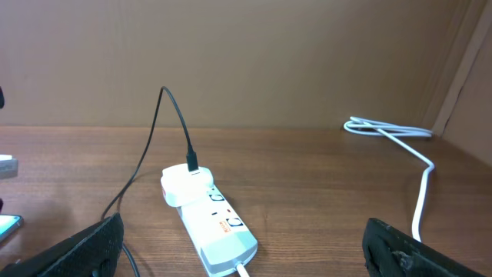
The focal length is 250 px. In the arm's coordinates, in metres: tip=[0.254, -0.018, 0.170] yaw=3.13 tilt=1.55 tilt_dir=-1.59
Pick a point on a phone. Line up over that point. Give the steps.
Phone: pixel (14, 223)
Where the gripper would land: below the image
Gap right in the image ≈ -0.291 m
Gap up in the image ≈ 0.169 m
Image right, in the arm's axes = (cos(yaw), sin(yaw)) = (cos(3.13), sin(3.13)) = (-1.000, 0.012)
Image up, in the arm's axes = (-sin(yaw), cos(yaw)) = (-0.012, -1.000)
Move = gap right × image right + gap up × image up = -0.291 × (-1.000, 0.012) + 0.169 × (-0.012, -1.000) = (0.289, -0.172) m
Goal = tip + move = (0.254, -0.018) + (0.289, -0.172) = (0.543, -0.190) m
Distance to move = √(0.289² + (-0.172)²) = 0.336 m
Already lined up (within 0.02 m)? 0.336 ≥ 0.02, so no
